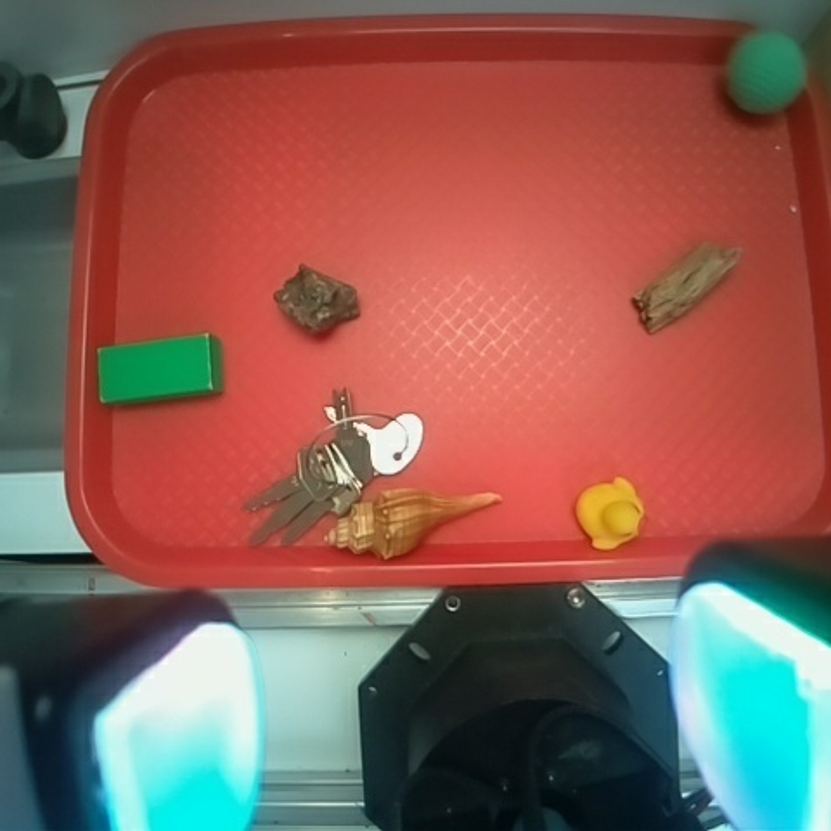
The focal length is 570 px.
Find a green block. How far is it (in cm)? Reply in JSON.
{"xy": [175, 367], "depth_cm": 28.2}
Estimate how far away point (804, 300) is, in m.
0.305
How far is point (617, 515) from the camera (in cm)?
27.5
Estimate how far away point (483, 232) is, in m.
0.302
